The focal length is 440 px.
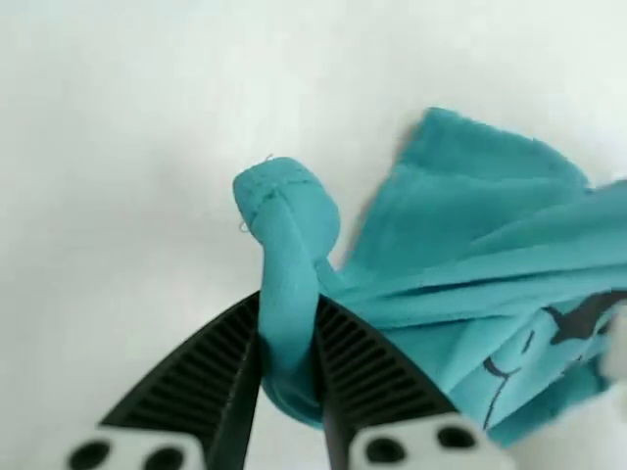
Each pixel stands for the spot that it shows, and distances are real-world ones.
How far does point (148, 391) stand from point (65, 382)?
7.87 inches

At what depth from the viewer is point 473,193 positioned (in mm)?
230

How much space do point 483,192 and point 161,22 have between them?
223mm

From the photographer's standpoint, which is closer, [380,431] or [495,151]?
[380,431]

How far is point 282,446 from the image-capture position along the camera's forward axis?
23.6 centimetres

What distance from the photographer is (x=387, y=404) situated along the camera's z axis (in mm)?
86

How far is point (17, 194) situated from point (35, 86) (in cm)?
7.0

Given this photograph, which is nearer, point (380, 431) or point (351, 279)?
point (380, 431)

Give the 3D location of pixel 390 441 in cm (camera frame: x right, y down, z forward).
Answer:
(1.3, 3.5, 7.4)

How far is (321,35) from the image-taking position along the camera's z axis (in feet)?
0.897

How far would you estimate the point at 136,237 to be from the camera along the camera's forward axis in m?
0.261

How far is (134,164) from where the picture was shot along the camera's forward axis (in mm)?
268

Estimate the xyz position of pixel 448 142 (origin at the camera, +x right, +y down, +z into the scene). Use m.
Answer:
(0.075, -0.051, 0.245)

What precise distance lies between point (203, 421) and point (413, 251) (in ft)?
0.550

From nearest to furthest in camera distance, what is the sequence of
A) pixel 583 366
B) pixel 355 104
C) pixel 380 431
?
1. pixel 380 431
2. pixel 583 366
3. pixel 355 104

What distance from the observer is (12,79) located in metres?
0.283

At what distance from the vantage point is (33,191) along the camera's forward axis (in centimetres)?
27.0

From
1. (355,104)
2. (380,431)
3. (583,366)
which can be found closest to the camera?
(380,431)

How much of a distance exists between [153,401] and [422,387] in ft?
0.173

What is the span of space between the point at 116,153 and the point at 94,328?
104 mm

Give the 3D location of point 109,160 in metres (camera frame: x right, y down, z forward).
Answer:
(-0.123, -0.045, 0.270)

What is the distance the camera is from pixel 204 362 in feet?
0.317

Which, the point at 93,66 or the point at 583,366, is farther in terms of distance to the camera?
the point at 93,66
